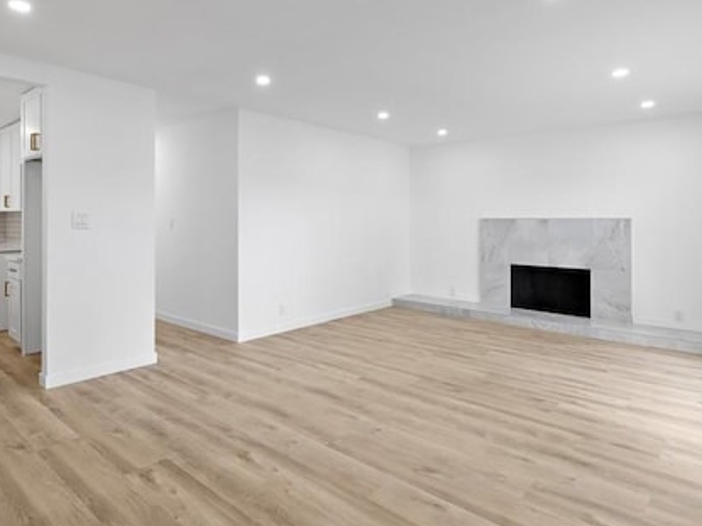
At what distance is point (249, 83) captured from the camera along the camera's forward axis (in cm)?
406

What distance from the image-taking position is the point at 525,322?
624 cm

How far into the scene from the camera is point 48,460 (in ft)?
8.18

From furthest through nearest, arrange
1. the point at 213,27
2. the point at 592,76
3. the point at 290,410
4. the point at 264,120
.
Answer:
the point at 264,120, the point at 592,76, the point at 290,410, the point at 213,27

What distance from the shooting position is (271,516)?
2.15 metres

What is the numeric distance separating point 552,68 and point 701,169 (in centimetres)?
286

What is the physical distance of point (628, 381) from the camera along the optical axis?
4.25m

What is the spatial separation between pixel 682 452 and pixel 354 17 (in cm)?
312

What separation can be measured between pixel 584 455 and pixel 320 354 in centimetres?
246

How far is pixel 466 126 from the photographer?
240 inches

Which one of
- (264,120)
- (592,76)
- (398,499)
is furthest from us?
(264,120)

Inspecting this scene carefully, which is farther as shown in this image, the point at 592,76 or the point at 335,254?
the point at 335,254

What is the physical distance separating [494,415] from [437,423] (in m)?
0.44

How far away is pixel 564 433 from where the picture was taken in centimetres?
316

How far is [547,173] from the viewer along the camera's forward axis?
6562 mm

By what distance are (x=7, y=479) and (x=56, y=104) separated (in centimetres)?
266

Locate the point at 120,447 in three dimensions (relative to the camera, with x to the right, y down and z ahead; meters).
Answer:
(-1.33, 1.05, 2.69)

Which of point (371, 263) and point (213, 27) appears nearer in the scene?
point (213, 27)

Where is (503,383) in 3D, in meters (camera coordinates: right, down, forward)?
(1.20, 0.95, 4.08)

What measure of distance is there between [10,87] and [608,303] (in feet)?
22.0

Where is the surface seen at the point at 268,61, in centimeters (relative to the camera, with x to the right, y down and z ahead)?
(-64, -154, 350)

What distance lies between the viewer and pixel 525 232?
22.3 ft
